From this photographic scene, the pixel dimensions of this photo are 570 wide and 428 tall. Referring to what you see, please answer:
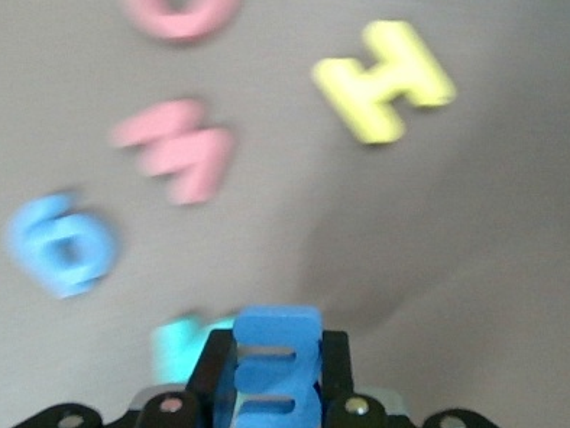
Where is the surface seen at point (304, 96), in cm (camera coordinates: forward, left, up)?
(18.8, -0.7, 4.0)

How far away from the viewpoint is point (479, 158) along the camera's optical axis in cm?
18.4

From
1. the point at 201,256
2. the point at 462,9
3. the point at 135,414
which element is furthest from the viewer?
the point at 201,256

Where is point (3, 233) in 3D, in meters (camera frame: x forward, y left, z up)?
(0.205, 0.100, -0.007)

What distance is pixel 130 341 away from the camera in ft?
0.673

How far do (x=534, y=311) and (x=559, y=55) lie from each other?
86 millimetres

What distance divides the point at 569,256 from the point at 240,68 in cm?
12.7

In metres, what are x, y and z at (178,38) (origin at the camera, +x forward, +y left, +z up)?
(0.185, 0.036, 0.059)

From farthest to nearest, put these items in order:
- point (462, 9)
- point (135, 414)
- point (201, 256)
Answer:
point (201, 256) → point (462, 9) → point (135, 414)

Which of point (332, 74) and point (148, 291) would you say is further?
point (148, 291)

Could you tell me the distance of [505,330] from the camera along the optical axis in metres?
0.190

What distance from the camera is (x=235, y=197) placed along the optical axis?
195 millimetres

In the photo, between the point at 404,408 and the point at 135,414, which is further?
the point at 404,408

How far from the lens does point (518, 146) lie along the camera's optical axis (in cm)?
18.2

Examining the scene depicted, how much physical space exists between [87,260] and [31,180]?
3.6 centimetres

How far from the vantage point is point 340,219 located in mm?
191

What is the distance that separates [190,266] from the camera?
199 millimetres

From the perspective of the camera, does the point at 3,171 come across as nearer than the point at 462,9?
No

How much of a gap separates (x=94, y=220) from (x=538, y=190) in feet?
0.501

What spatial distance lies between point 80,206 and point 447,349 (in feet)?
0.449

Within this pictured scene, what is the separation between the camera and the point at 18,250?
0.206 m

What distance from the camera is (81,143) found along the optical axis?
198 millimetres
